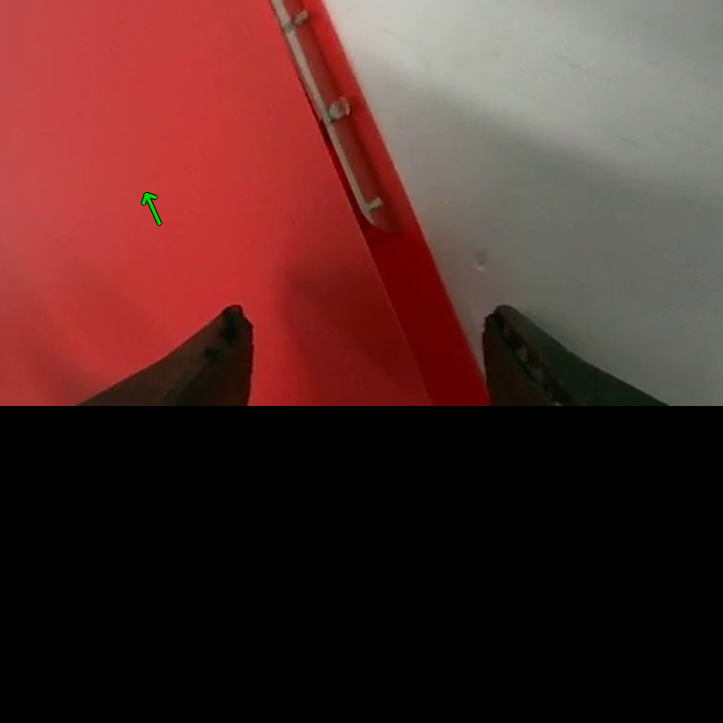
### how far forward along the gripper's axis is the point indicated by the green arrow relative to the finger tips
64 millimeters

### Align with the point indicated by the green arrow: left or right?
left

